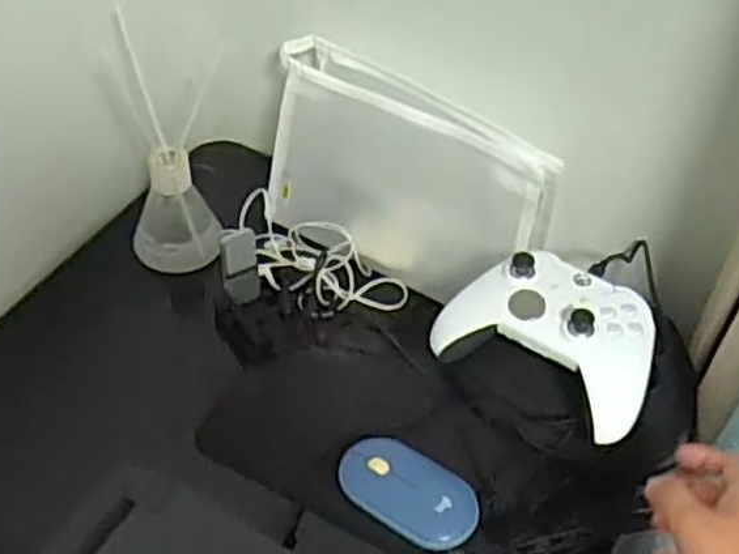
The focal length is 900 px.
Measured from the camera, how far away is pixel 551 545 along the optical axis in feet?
2.009

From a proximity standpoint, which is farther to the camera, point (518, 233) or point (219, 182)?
point (219, 182)

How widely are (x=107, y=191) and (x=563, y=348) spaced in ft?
1.389

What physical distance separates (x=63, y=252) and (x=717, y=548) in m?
0.579

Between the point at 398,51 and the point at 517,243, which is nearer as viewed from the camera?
the point at 517,243

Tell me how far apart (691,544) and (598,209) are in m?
0.375

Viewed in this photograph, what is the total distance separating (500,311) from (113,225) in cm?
37.7

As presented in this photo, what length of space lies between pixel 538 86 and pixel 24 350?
0.495 metres

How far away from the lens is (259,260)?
0.751 m

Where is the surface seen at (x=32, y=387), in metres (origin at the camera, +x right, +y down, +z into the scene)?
(-0.292, 0.096, 0.789)

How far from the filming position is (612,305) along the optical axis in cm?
62.5

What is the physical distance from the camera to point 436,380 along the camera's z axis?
0.717 meters

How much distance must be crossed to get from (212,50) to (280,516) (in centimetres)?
47.5

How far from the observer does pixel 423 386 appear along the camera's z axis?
0.716 meters

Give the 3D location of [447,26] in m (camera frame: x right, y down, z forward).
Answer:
(0.069, -0.220, 0.793)

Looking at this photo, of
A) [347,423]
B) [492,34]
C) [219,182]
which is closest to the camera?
[347,423]

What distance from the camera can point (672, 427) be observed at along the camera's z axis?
655mm

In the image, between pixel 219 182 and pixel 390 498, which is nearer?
pixel 390 498

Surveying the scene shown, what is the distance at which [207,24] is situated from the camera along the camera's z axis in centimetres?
86.5

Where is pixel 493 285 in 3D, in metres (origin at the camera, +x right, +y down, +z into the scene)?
(0.090, 0.006, 0.651)

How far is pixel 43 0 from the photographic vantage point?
69.6cm

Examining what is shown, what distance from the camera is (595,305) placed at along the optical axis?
2.030ft

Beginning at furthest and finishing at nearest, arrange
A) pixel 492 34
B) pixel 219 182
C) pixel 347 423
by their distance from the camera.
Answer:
pixel 219 182
pixel 492 34
pixel 347 423
